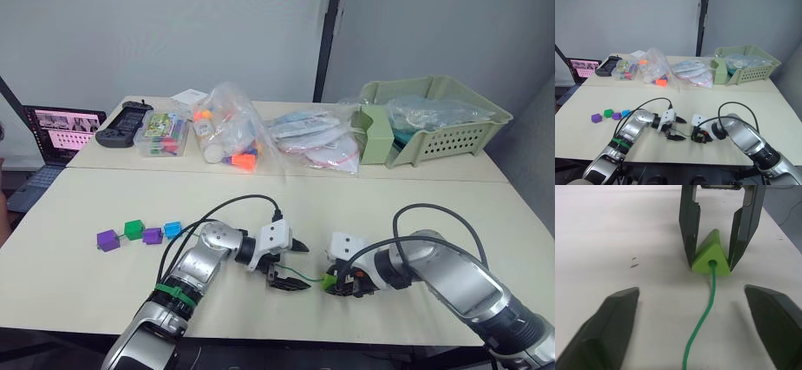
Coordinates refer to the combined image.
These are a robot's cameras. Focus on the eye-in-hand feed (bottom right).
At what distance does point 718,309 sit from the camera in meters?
0.11

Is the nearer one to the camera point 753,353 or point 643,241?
point 753,353

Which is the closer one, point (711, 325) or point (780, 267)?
point (711, 325)

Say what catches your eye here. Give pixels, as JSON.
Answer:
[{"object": "green lace", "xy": [701, 320]}]

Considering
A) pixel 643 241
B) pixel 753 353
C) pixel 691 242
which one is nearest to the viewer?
pixel 753 353

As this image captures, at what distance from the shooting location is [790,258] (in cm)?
14.8

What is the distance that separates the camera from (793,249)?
0.514ft

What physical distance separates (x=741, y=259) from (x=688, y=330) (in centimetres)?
8.7

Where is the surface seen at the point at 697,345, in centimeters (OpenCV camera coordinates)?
(1.2, 4.3, 9.5)

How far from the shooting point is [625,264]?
141mm

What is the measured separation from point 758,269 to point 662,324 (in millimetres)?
97

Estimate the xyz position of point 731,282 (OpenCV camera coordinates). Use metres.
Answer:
(0.045, 0.005, 0.127)

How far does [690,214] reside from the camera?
4.57 inches

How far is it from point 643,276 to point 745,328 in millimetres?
88

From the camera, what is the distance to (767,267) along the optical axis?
0.455ft

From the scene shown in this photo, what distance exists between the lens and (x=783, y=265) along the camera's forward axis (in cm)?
14.2

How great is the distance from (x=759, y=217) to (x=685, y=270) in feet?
0.23

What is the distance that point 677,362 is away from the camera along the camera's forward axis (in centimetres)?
8.9
